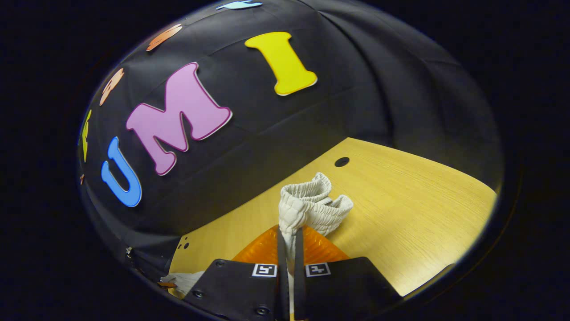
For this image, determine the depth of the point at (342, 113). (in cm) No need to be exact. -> 52 cm
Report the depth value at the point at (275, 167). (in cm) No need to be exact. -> 54 cm
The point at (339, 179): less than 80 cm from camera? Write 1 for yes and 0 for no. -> 1
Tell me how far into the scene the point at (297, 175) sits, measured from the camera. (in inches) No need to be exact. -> 21 in
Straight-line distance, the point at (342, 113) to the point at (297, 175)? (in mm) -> 346 mm
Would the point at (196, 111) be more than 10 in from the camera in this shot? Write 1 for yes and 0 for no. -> 1
